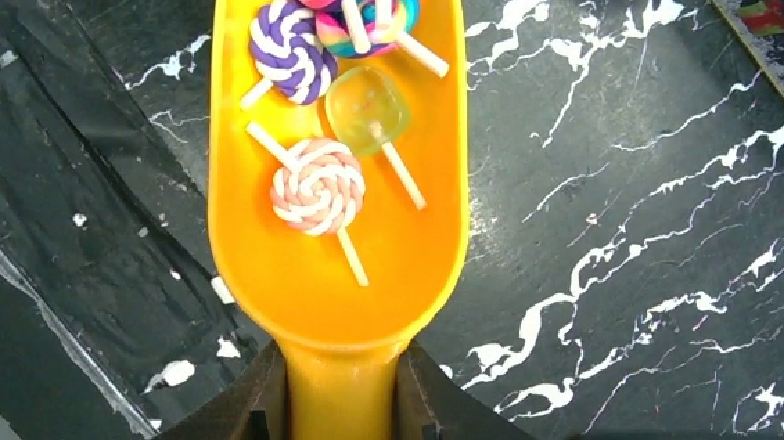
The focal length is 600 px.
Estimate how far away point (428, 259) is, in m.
0.14
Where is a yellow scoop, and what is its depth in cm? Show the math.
Location: (344, 325)
Edges: (219, 267), (460, 267)
Size in the image = 460 - 219 = 241 px
Real size ≈ 5.3 cm
Depth = focal length * real size / size in the image = 600 * 5.3 / 241 = 13.2 cm
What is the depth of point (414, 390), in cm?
10.7
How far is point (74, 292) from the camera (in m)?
0.30
